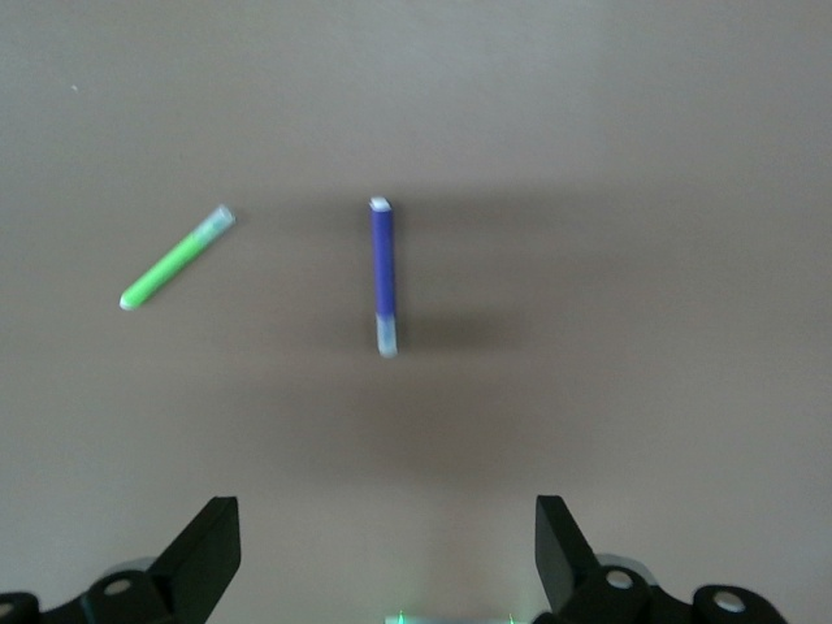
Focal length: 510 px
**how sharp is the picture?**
a bit blurry and soft

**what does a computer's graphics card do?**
it handles the work of drawing images and video for the screen.

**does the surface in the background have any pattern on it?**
no, it looks plain and smooth, with just some soft shadows across it.

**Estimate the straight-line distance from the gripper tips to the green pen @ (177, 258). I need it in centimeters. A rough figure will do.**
33 cm

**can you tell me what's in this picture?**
a green pen-like stick and a bluish-purple one lie on a plain greyish surface, with two black gripper fingers at the bottom edge.

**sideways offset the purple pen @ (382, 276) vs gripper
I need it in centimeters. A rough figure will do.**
2 cm to the left

